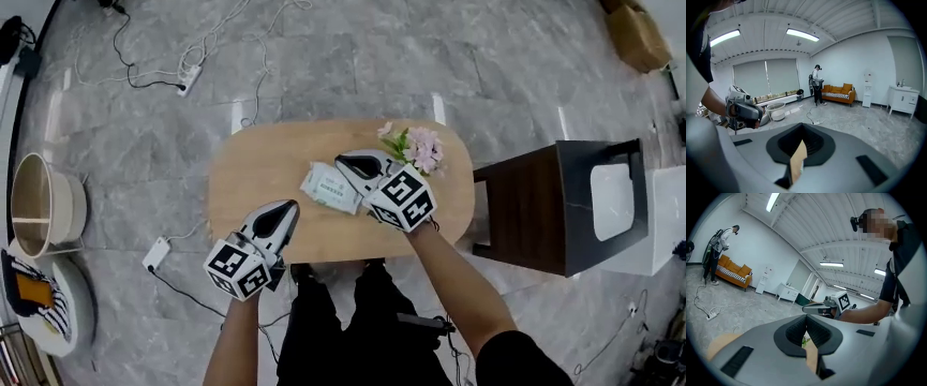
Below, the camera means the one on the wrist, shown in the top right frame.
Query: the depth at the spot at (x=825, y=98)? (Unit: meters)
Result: 2.654m from the camera.
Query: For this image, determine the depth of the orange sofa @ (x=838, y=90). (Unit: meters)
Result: Depth: 2.368m.
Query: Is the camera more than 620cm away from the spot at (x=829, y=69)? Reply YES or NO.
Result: NO
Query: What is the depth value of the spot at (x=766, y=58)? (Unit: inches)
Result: About 90.3in from the camera.
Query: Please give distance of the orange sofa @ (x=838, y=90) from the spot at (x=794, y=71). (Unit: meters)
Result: The distance is about 2.677m.
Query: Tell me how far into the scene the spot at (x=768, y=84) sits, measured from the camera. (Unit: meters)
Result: 2.647m from the camera.
